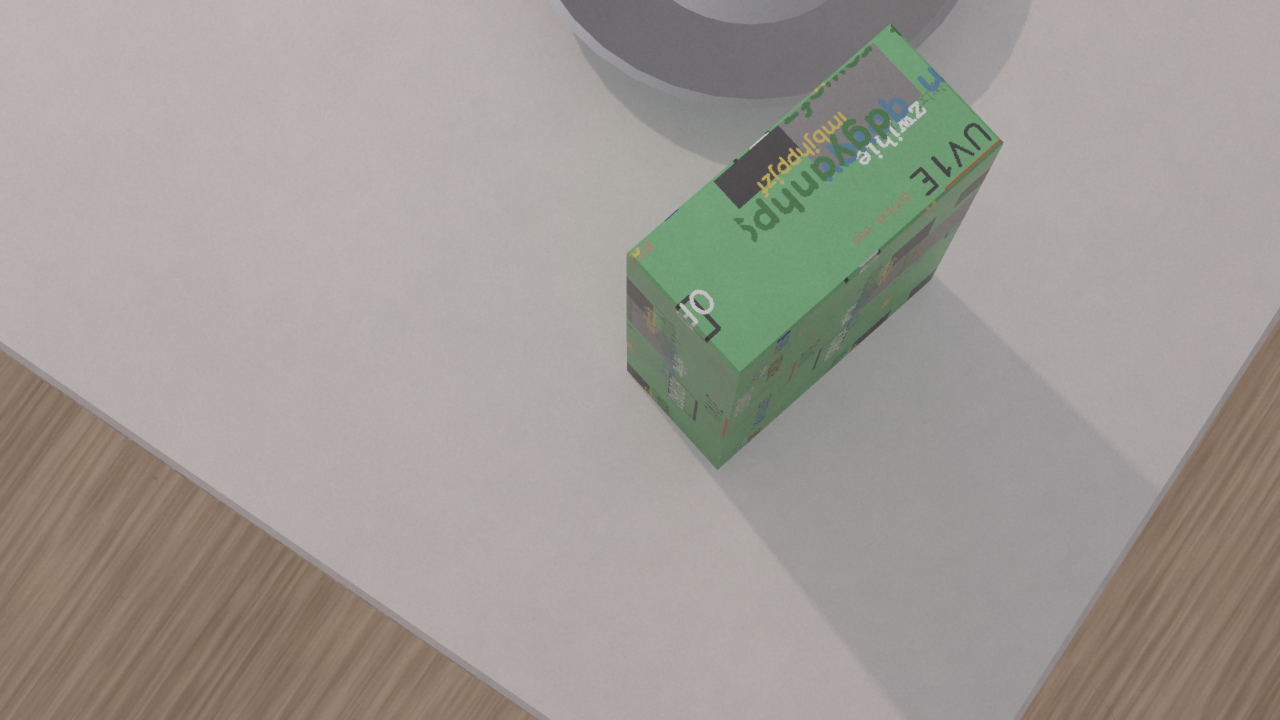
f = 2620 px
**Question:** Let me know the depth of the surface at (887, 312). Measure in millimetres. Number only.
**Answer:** 789

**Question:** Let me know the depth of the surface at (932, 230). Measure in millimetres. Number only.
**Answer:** 693

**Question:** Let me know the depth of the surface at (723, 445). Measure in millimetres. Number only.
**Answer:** 748

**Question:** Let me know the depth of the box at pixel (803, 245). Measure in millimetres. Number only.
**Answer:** 644

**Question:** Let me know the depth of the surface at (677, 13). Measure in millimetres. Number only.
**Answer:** 818

